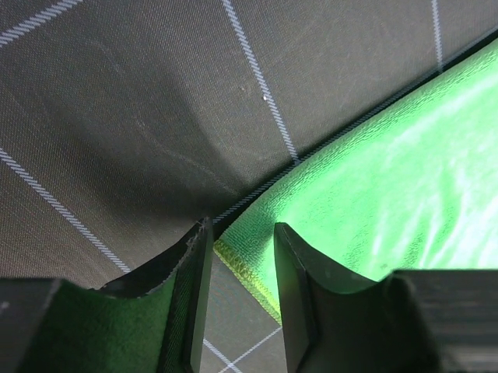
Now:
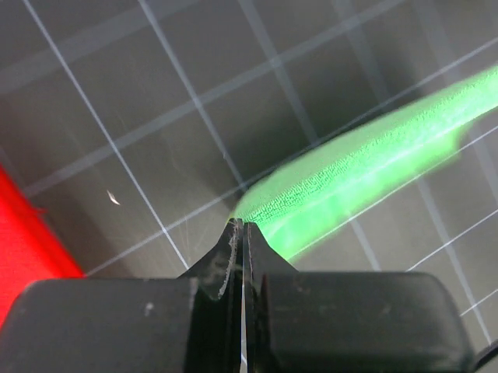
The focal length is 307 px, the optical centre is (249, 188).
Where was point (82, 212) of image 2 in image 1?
out of view
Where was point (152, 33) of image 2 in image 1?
out of view
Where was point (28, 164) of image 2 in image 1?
out of view
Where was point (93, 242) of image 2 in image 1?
out of view
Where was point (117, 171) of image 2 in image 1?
out of view
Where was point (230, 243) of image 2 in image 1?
on the gripper
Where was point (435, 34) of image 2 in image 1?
out of view
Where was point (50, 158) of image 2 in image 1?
out of view
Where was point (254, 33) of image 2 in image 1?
out of view
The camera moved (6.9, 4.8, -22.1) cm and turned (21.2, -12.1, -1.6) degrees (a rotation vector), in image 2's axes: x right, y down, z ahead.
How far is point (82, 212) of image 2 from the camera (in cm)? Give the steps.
In image 1: out of view, so can't triangulate
Estimated depth ≈ 34.0 cm
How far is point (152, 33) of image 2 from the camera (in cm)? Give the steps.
In image 1: out of view, so can't triangulate
Estimated depth ≈ 34.2 cm
